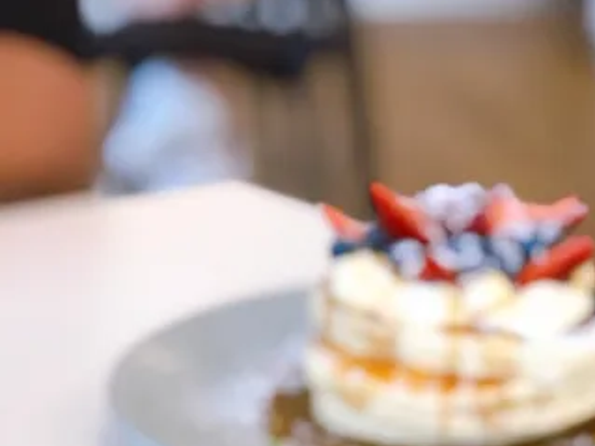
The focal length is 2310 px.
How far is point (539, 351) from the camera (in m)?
0.847
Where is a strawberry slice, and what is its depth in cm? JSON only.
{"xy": [558, 260], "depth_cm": 87.4}
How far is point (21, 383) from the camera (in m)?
0.890
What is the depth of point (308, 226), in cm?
113.2
